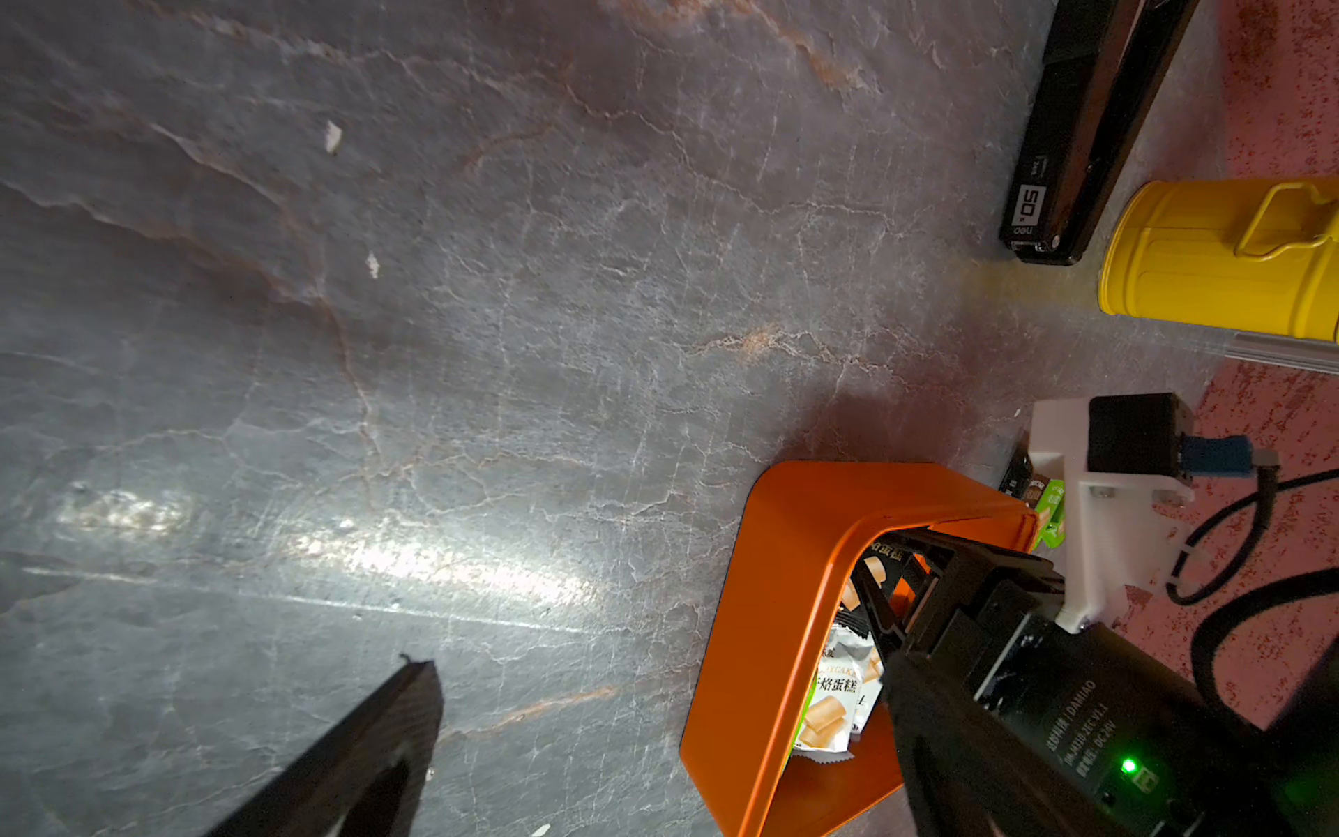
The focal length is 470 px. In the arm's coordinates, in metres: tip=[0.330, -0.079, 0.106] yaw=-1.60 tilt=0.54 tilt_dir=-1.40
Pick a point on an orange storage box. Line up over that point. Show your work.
Orange storage box: at (820, 510)
Where the gripper would land: (532, 480)
Error right in the image ≈ 0.112 m
Error up in the image ≈ -0.027 m
Image right, in the arm's axes = (cos(yaw), sin(yaw)) = (cos(-1.60), sin(-1.60)) = (-0.029, -1.000)
Image up, in the arm's axes = (-sin(yaw), cos(yaw)) = (1.000, -0.029)
Move = error right · image right + error up · image up = 0.112 · (-0.029, -1.000) + (-0.027) · (1.000, -0.029) = (-0.030, -0.111) m
New position = tip + move = (0.330, -0.079) + (-0.030, -0.111) = (0.300, -0.190) m
Length of the move = √((-0.030)² + (-0.111)²) = 0.115 m
Lined up before moving (within 0.02 m)? 0.115 ≥ 0.02, so no
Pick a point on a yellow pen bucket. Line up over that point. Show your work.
Yellow pen bucket: at (1220, 254)
Where the gripper would land: (532, 480)
Error right in the image ≈ 0.420 m
Error up in the image ≈ 0.063 m
Image right, in the arm's axes = (cos(yaw), sin(yaw)) = (cos(-1.60), sin(-1.60)) = (-0.029, -1.000)
Image up, in the arm's axes = (-sin(yaw), cos(yaw)) = (1.000, -0.029)
Move = error right · image right + error up · image up = 0.420 · (-0.029, -1.000) + 0.063 · (1.000, -0.029) = (0.051, -0.422) m
New position = tip + move = (0.330, -0.079) + (0.051, -0.422) = (0.381, -0.501) m
Length of the move = √(0.051² + (-0.422)²) = 0.425 m
Lined up before moving (within 0.02 m)? 0.425 ≥ 0.02, so no
